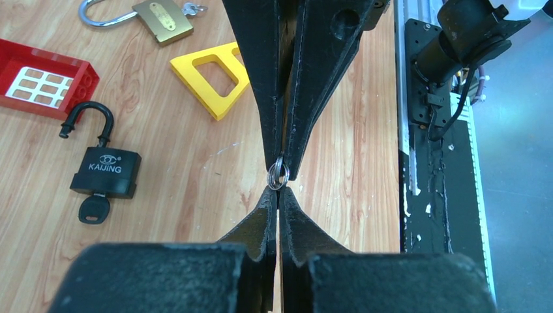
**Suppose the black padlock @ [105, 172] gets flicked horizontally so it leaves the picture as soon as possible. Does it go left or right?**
left

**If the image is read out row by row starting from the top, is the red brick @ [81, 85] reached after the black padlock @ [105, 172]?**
no

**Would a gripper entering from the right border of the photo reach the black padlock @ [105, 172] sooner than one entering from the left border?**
no

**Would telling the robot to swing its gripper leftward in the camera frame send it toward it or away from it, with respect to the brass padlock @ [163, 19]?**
toward it

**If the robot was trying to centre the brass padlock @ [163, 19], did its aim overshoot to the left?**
no

